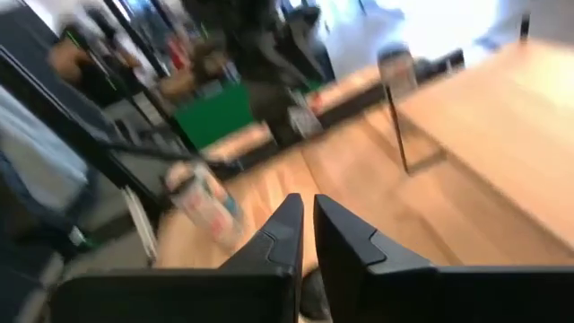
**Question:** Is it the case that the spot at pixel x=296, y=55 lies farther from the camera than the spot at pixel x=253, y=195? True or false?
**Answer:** False.

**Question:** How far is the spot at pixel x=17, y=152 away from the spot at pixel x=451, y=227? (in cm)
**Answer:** 311.9 centimeters.

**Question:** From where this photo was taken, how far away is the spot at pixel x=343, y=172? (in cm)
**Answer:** 56.7 centimeters.

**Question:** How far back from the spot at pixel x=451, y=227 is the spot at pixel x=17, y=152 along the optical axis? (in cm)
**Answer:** 196.2 centimeters.

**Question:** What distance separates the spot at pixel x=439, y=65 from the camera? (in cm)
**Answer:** 64.2 centimeters.

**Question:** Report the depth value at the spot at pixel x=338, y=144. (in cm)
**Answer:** 63.4 centimeters.

